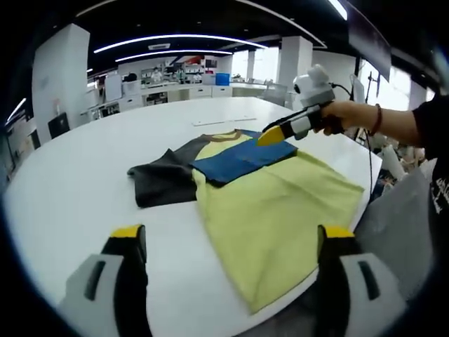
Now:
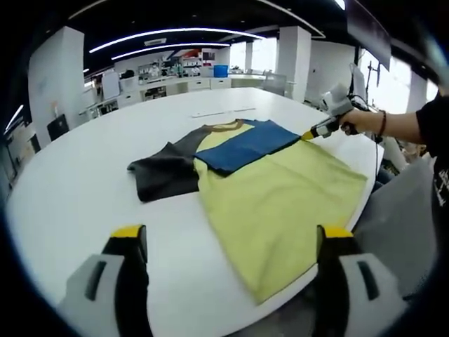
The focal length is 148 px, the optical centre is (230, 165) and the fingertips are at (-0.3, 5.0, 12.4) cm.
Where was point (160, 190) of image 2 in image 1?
[159, 197]
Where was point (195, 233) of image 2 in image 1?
[192, 241]
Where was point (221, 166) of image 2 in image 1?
[218, 176]
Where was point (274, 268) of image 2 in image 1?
[270, 277]
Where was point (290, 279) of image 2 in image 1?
[285, 288]
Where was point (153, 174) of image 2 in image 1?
[153, 181]
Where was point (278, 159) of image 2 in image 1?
[275, 171]
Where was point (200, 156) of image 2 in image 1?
[198, 167]
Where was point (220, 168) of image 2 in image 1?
[218, 178]
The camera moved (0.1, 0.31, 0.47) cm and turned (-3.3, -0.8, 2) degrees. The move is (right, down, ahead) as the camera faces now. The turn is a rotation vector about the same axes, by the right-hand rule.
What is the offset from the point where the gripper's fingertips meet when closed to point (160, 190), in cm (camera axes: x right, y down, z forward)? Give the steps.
Match in image 1: (159, 197)
Lens distortion: small
Corrected for the turn = (159, 197) rotated by (3.3, 0.8, -2) degrees = (163, 190)
Disparity in x = 163 - 160 = 3 px, too small to triangulate
Depth by eye ≈ 24.4 cm
Right of the camera ≈ -12.5 cm
Down from the camera ≈ 4.5 cm
Offset = (right, down, depth) - fingertips = (-12.5, 4.5, 24.4) - (-0.3, 5.0, 12.4) = (-12.2, -0.5, 12.0) cm
Between the fingers? no
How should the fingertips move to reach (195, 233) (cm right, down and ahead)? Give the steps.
Match in image 1: (192, 241)
Lens distortion: too large to triangulate
Depth by eye ≈ 18.6 cm
Right of the camera ≈ -4.8 cm
Down from the camera ≈ 9.3 cm
Offset = (right, down, depth) - fingertips = (-4.8, 9.3, 18.6) - (-0.3, 5.0, 12.4) = (-4.5, 4.3, 6.2) cm
Between the fingers? no
